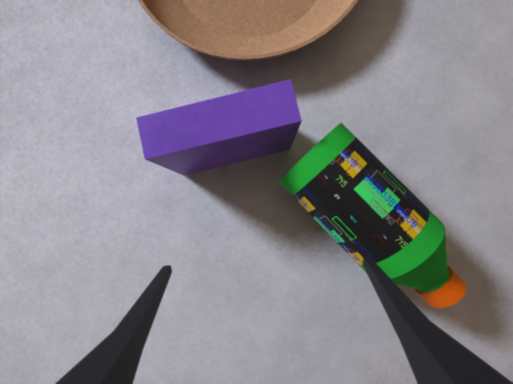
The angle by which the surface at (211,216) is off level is 0 degrees.
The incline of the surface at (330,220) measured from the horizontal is 59 degrees.
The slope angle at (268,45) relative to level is 27 degrees.
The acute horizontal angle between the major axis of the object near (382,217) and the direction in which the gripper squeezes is 49 degrees.
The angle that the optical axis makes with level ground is 85 degrees.
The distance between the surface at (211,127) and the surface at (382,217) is 4.9 inches.
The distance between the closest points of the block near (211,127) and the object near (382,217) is 0.6 inches.
